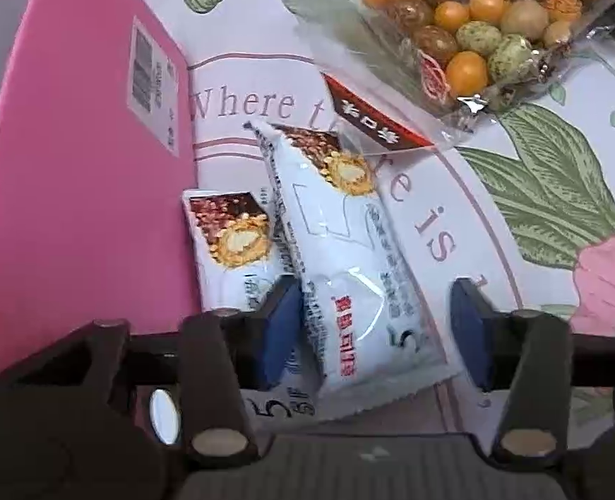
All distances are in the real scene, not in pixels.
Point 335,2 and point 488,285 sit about 15.3 centimeters from each other.
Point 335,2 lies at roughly 23.2 centimeters from the camera.
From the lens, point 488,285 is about 16.4 centimeters away.
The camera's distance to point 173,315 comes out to 17.3 centimeters.
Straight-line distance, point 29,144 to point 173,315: 7.5 centimeters.
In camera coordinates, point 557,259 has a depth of 15.6 centimeters.
